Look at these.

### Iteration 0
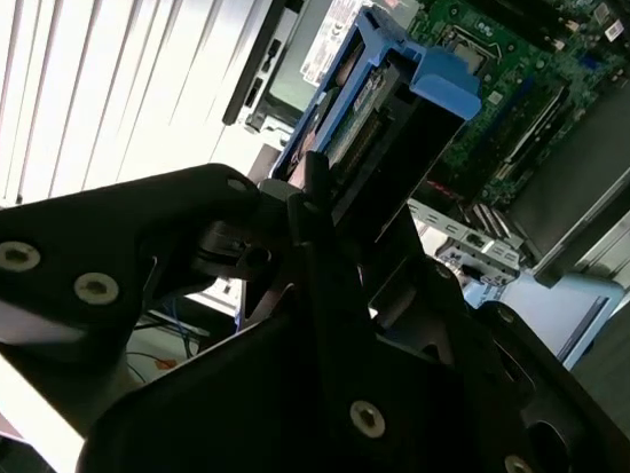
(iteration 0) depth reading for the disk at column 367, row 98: 5.6 inches
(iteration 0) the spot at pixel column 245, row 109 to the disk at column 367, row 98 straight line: 10.2 inches

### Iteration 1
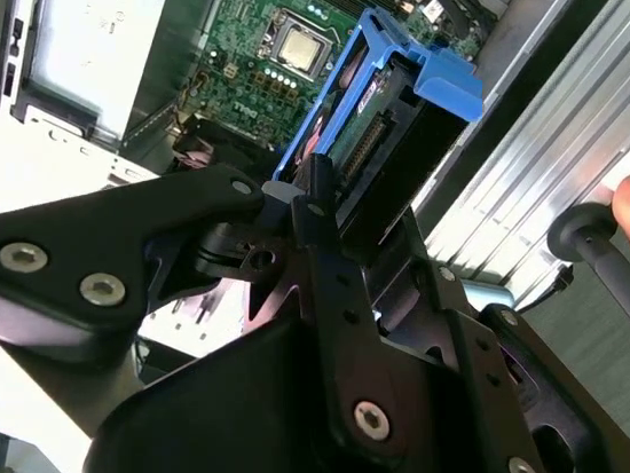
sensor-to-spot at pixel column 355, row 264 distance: 4.0 inches
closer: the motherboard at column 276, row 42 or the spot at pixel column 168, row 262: The spot at pixel column 168, row 262
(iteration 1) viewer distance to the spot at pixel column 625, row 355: 70.1 inches
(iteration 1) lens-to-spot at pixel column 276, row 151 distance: 18.9 inches
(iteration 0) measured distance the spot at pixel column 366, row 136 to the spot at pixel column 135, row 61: 19.3 inches
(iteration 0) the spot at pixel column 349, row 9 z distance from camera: 13.7 inches
